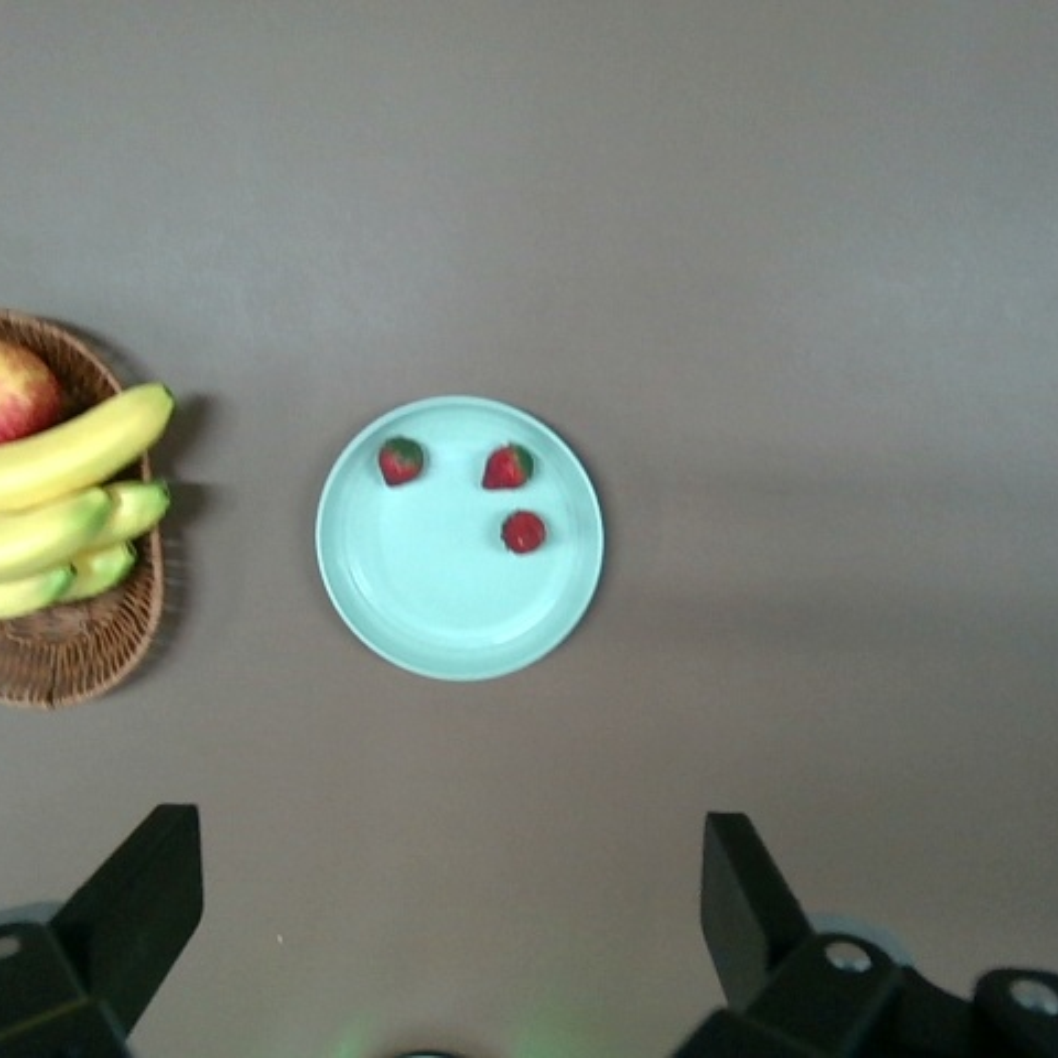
Q1. If only the right half of the picture were kept, would the part of the basket seen at (x=62, y=655) be cropped out?
A1. yes

Q2. If someone blew on the basket seen at (x=62, y=655) from the side facing away from the middle of the photo, which way would it drift in the image, left or right?
A2. right

